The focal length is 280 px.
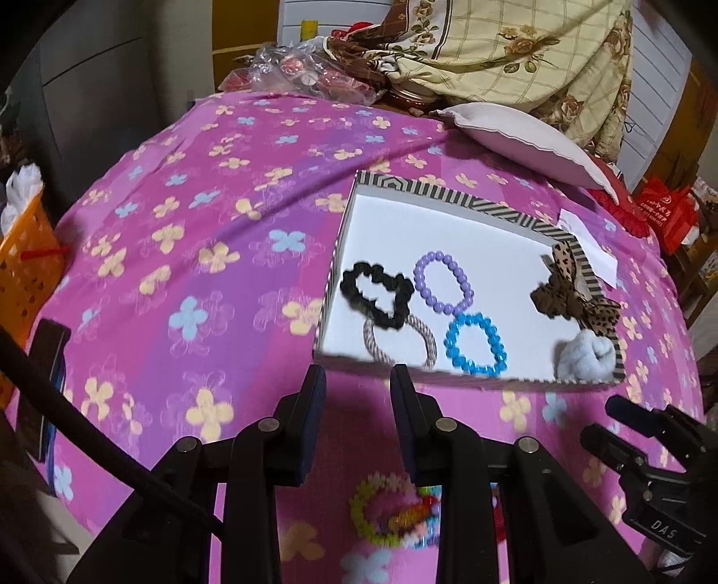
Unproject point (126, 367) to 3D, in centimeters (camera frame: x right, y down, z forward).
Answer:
(-20.7, 5.9, 17.5)

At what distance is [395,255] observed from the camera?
278mm

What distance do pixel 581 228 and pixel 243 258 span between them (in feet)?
1.772

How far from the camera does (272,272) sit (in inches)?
9.89

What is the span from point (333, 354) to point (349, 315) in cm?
6.2

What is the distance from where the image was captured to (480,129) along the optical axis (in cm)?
36.9

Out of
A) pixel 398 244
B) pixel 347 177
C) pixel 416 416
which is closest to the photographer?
pixel 416 416

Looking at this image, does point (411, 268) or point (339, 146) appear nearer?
point (411, 268)

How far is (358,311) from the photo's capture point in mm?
236

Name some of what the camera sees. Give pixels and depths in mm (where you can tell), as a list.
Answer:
- multicoloured beaded bracelet (395,512)
- black scrunchie (377,290): 251 mm
- striped box (449,191): 306 mm
- pale fluffy scrunchie (584,360): 185 mm
- pink flowered bedspread (180,234): 249 mm

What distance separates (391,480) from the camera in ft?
0.540

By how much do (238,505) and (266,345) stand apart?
17.3cm

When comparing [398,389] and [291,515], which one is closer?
[398,389]

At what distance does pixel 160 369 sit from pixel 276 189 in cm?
23.1

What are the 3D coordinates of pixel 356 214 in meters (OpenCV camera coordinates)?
(-0.003, -0.099, 0.306)

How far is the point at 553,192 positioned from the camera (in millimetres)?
439

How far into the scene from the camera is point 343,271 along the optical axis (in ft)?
0.817

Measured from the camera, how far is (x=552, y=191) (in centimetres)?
44.1
